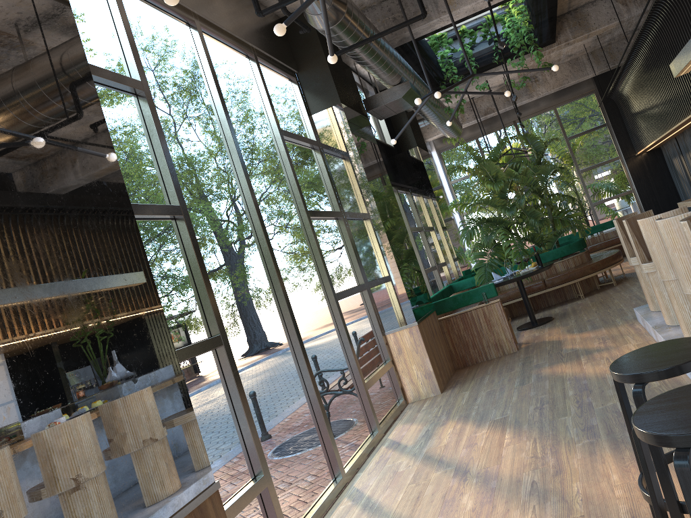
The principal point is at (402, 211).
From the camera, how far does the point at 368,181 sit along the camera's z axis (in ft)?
21.1

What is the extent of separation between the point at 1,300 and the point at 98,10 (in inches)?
95.0

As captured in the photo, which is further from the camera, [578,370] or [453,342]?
[453,342]

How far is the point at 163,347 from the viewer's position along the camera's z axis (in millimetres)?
2455

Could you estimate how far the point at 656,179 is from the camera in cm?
1325

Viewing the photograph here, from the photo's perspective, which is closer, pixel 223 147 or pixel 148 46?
pixel 148 46

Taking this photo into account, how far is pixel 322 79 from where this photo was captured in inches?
259

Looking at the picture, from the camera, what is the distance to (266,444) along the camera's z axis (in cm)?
370

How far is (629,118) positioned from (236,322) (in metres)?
11.0

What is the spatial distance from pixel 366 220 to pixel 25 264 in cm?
455

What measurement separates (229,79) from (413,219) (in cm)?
544

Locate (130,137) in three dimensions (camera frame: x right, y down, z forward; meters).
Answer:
(-1.58, -0.43, 3.49)

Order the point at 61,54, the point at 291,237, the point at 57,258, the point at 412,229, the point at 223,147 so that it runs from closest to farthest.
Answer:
the point at 57,258 < the point at 61,54 < the point at 223,147 < the point at 291,237 < the point at 412,229

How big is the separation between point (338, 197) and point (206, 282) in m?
3.01

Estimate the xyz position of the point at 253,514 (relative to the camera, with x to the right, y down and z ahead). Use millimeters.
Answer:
(-830, 1692, 3341)

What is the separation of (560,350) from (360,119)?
3.43m

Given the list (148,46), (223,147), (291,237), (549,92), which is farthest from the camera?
(549,92)

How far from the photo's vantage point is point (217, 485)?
2.46 m

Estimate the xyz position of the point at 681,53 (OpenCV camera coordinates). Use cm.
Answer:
(271, -154, 584)

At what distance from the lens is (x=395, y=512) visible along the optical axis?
3573mm

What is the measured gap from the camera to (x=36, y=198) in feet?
6.90

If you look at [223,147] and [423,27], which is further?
[423,27]

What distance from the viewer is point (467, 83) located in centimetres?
578
